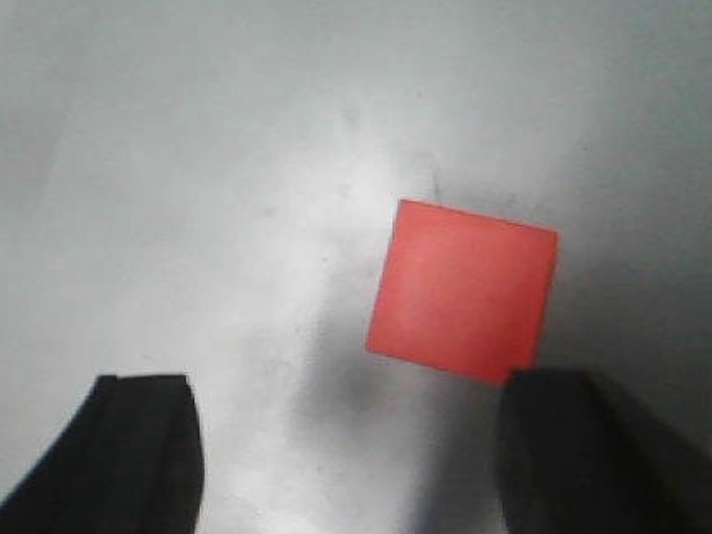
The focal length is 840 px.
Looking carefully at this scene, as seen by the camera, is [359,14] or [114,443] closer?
[114,443]

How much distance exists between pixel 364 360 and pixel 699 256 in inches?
3.45

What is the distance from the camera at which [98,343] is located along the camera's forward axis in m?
0.242

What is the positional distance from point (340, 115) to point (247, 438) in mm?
92

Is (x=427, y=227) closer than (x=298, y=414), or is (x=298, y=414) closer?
(x=427, y=227)

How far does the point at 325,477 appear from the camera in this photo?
226 millimetres

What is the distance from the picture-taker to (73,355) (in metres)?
0.244

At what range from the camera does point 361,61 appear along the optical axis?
0.747 feet

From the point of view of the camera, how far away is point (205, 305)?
0.771 ft

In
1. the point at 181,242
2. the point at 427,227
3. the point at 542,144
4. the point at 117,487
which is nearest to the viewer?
the point at 117,487

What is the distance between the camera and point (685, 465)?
0.305 feet

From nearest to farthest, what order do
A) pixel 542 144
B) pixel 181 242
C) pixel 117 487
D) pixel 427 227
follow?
pixel 117 487, pixel 427 227, pixel 542 144, pixel 181 242

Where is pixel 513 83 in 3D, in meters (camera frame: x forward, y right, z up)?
(0.219, 0.041, 0.048)

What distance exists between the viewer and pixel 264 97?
234 millimetres

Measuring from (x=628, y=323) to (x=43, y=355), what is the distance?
163 millimetres

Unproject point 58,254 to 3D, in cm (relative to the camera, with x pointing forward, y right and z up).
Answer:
(24.7, -8.8, 0.4)

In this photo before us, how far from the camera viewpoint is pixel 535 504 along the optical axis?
0.399 ft

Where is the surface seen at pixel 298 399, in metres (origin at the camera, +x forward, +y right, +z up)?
(0.228, -0.015, -0.035)

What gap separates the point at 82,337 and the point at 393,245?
0.110 meters

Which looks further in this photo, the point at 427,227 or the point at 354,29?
the point at 354,29

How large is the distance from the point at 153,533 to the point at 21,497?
0.73 inches

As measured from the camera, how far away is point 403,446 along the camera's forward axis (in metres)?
0.221
